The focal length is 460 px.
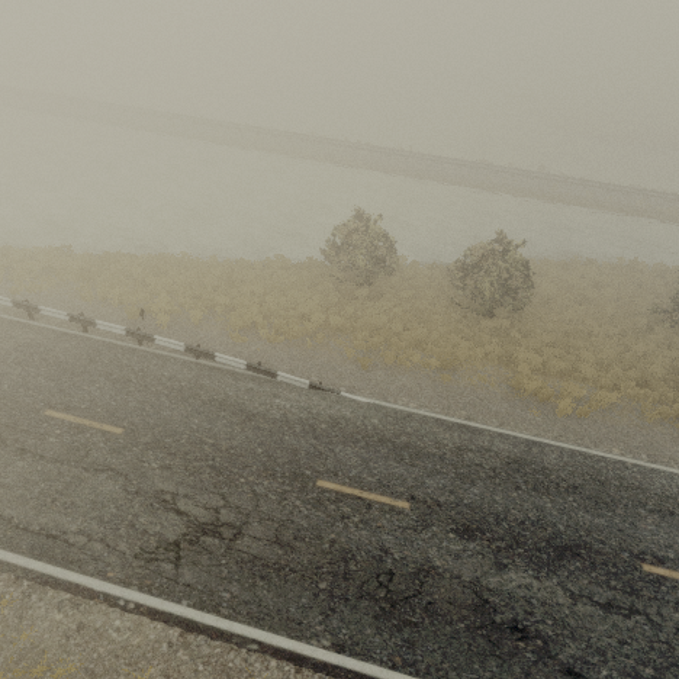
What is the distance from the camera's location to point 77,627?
780 cm

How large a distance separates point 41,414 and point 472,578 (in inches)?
442

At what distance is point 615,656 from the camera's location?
8.28 meters

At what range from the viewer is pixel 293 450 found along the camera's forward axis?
38.3 ft

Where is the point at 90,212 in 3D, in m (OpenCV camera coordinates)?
(-13.68, -6.85, 25.82)

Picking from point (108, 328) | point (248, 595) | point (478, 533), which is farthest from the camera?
point (108, 328)

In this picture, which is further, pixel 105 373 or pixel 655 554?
pixel 105 373

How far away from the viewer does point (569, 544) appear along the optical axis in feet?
33.5

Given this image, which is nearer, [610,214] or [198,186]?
[198,186]

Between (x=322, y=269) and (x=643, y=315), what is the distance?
14.0 meters

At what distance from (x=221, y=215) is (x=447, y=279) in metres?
13.6

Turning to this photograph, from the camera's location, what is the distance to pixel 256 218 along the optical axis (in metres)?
27.5

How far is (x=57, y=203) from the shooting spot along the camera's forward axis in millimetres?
26459

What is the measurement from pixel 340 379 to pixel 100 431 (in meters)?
7.05

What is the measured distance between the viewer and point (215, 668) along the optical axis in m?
7.52

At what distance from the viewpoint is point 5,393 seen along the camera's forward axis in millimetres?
12200

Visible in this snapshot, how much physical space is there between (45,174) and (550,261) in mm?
31129

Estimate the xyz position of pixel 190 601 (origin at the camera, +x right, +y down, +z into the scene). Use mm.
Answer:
(-2829, 4979, 8276)

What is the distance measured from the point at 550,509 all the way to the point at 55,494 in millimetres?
11459

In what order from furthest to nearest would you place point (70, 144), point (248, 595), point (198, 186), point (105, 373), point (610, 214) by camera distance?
point (70, 144), point (610, 214), point (198, 186), point (105, 373), point (248, 595)

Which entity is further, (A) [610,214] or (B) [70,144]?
(B) [70,144]
